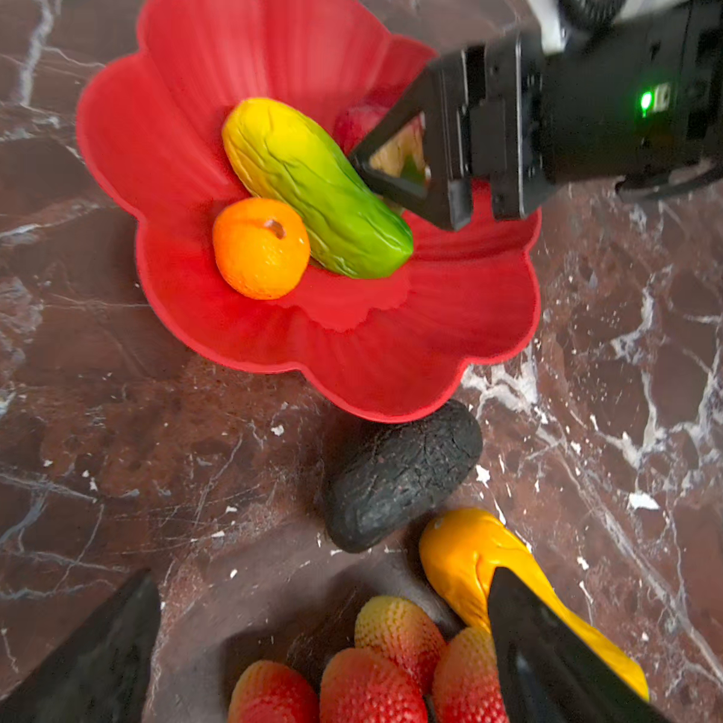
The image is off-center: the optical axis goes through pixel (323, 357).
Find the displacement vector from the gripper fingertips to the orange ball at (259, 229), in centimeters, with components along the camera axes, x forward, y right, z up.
(10.3, -3.0, 11.0)
